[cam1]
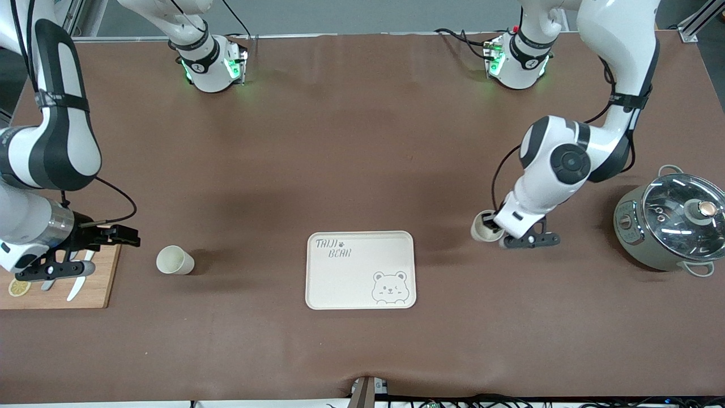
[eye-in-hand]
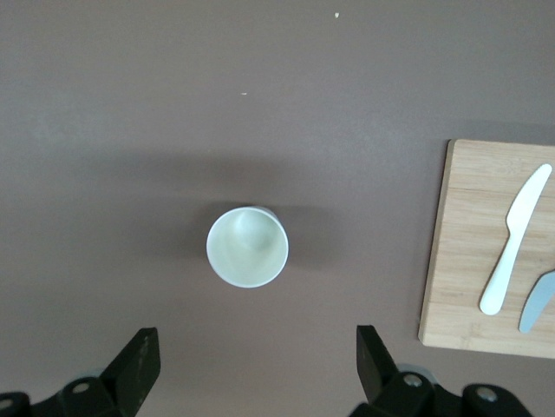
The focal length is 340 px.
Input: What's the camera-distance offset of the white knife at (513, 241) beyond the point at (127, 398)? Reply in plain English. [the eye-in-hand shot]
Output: The white knife at (513, 241) sits deeper in the scene than the point at (127, 398), by 241 millimeters.
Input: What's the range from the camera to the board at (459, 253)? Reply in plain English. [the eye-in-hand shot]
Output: As far as I can tell, the board at (459, 253) is 367 millimeters from the camera.
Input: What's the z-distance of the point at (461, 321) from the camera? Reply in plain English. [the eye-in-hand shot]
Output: Measured from the camera, the point at (461, 321) is 380 millimeters away.
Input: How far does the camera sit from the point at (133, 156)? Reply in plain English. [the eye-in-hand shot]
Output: As far as I can tell, the point at (133, 156) is 382 millimeters from the camera.
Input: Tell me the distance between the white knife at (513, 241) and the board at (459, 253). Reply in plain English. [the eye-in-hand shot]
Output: Taking depth into account, the white knife at (513, 241) and the board at (459, 253) are 58 millimeters apart.
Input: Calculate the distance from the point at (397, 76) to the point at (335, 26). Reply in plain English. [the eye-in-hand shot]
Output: The Euclidean distance from the point at (397, 76) to the point at (335, 26) measures 85 millimeters.
